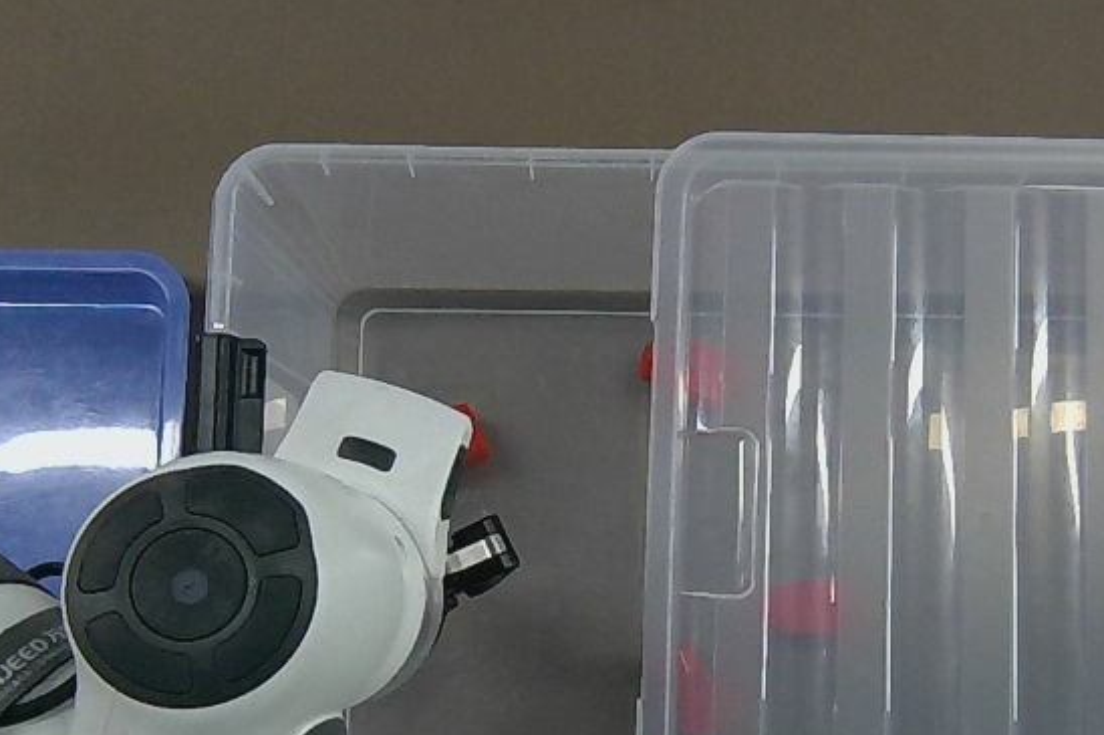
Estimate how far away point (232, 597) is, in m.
0.386
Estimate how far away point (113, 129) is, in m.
0.885
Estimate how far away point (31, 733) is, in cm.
41.9
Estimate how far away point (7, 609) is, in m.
0.442
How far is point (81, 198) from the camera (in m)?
0.883
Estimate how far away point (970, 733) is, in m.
0.670
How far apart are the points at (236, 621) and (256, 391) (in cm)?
34.0
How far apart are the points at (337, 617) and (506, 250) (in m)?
0.520
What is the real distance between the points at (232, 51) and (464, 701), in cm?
44.6
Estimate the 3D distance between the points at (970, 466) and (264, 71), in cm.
52.8
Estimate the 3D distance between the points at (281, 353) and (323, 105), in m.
0.269
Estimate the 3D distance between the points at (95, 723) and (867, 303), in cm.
44.4
